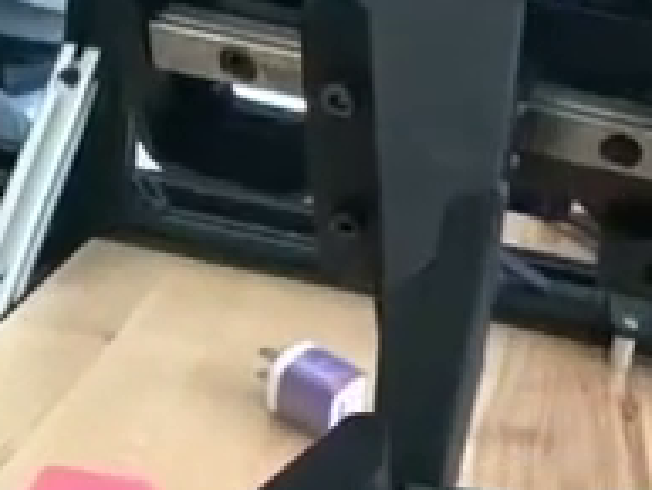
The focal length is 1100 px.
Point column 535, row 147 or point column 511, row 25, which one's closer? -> point column 511, row 25
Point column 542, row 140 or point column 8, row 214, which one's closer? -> point column 542, row 140
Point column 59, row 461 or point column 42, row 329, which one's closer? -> point column 59, row 461
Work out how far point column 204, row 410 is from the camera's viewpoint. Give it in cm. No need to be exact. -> 50 centimetres
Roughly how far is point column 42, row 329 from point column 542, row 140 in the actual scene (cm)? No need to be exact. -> 42 centimetres
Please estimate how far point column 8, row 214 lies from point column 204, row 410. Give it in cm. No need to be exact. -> 16 centimetres
